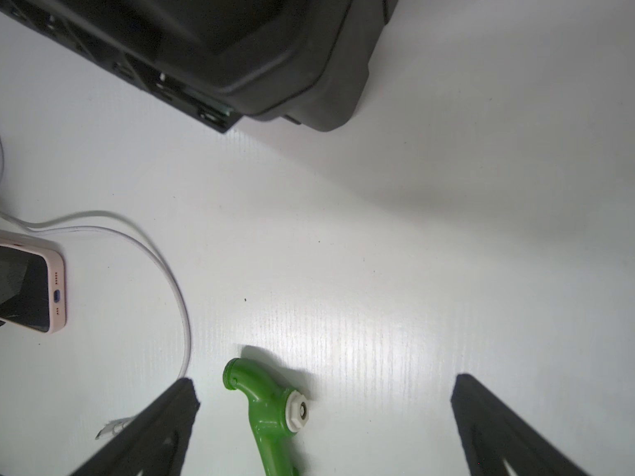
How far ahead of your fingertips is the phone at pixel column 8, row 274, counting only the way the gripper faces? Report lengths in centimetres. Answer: I'd say 16.8 cm.
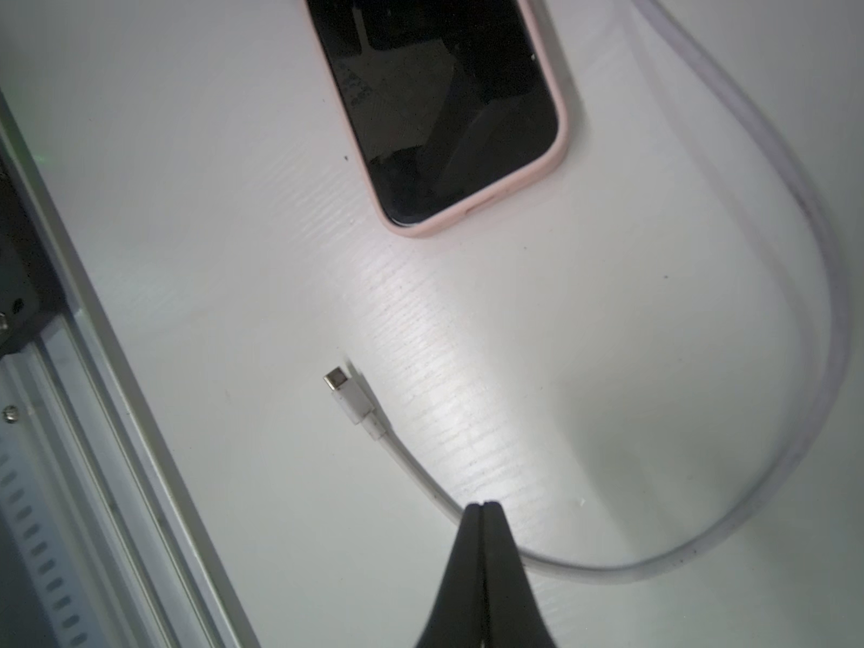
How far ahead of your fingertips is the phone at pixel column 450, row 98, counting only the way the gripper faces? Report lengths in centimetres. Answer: I'd say 9.1 cm.
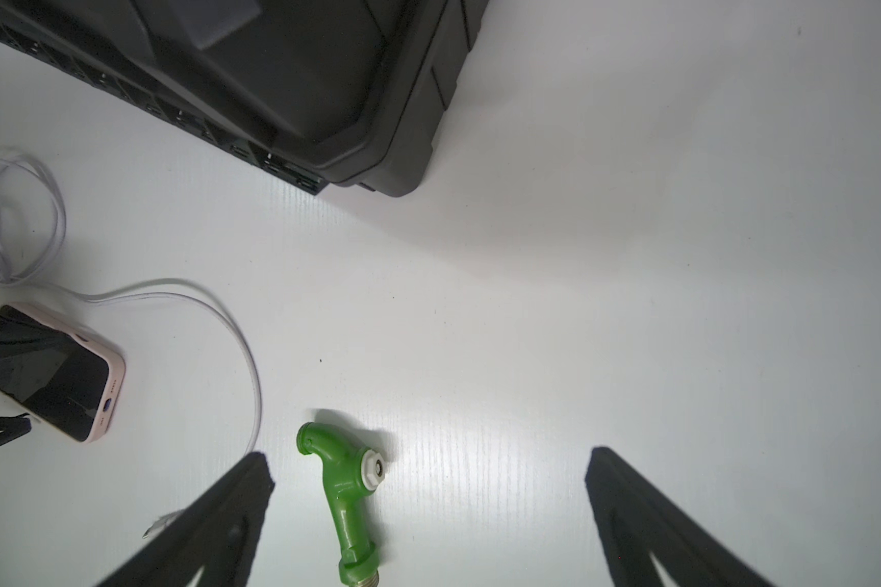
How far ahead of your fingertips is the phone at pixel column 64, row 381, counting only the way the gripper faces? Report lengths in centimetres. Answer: I'd say 16.9 cm.
